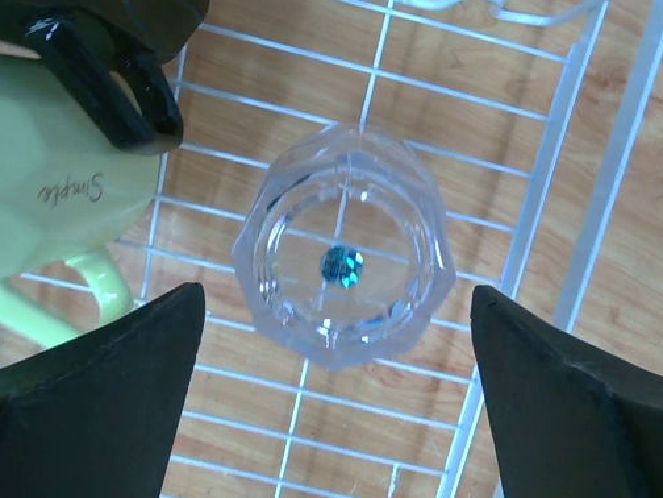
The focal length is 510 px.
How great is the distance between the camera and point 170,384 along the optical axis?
128 mm

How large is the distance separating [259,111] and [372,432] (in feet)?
0.652

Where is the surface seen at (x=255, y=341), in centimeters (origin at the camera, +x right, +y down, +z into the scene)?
(-4.3, 5.4, 30.2)

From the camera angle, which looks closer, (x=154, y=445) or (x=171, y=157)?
(x=154, y=445)

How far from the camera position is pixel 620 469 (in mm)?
65

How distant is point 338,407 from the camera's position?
0.309 metres

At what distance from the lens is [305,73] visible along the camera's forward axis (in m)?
0.264

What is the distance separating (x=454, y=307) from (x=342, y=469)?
0.406 feet

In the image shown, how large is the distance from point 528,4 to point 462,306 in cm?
16.4

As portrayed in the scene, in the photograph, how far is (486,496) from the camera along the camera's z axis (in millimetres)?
319

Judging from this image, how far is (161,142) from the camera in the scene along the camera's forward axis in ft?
0.637

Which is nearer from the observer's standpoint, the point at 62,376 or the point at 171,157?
the point at 62,376

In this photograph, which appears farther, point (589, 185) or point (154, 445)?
point (589, 185)

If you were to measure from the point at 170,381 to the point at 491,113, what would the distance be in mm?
212

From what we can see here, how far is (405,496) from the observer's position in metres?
0.322

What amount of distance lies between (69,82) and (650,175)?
10.90 inches

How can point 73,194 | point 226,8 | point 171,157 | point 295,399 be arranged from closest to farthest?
1. point 73,194
2. point 226,8
3. point 171,157
4. point 295,399

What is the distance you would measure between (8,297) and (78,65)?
76 mm

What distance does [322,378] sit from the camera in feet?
1.002

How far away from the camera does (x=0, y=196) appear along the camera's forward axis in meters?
0.143

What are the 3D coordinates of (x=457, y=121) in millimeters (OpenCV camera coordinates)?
(67, -67, 266)

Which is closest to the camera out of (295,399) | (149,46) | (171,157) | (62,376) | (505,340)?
(62,376)

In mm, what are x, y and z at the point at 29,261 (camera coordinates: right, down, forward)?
(-95, 4, 165)
